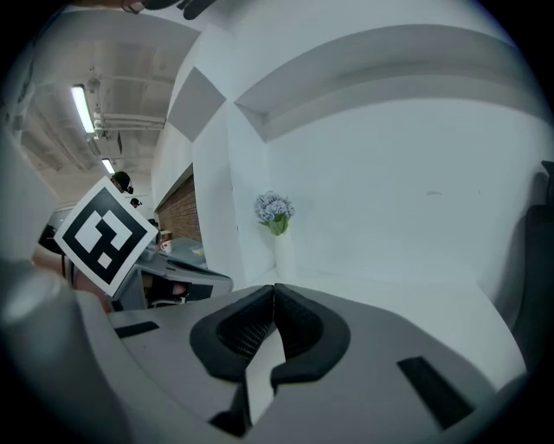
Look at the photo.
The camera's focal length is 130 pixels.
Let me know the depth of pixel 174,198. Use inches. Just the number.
66.3
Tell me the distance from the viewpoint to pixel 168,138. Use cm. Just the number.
130.5
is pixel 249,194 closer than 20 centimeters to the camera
no
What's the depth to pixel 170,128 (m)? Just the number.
1.210
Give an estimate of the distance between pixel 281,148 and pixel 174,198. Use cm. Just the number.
197.8
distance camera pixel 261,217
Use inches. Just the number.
15.5
